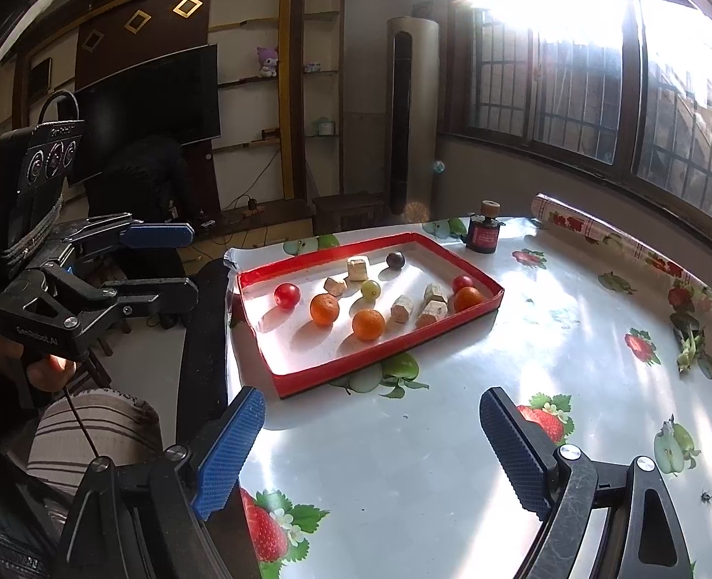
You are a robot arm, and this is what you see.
Q: Could you work out the distance between the spot at pixel (595, 208) and the spot at pixel (395, 509)? Use millimetres.
A: 1535
Q: Is the spot at pixel (235, 385) or the spot at pixel (245, 263) the nearer one?
A: spot at pixel (235, 385)
Q: Depth estimate for the spot at pixel (386, 293), please. Use millimetres.
A: 400
Q: Quick one: the spot at pixel (395, 509) or the spot at pixel (555, 133), which is farther out from the camera?
A: spot at pixel (555, 133)
Q: What's the range from the camera to the spot at pixel (595, 208)? Use millimetres.
A: 1079
Q: Find the distance between the spot at pixel (296, 383) and the camera. Use millimetres.
A: 253
Q: What is the Euclidean distance between the spot at pixel (296, 383) and the spot at pixel (245, 263)? Use millimetres.
A: 262
